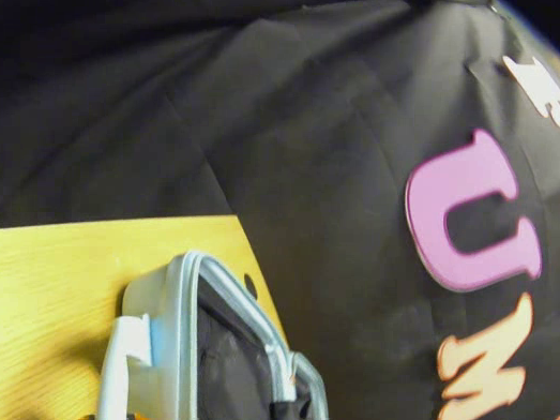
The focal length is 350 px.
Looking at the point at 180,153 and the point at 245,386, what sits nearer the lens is the point at 245,386.
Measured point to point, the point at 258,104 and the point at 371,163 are 27cm apart.
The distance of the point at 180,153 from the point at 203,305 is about 57cm.
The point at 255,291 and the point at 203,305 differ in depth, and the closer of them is the point at 203,305.
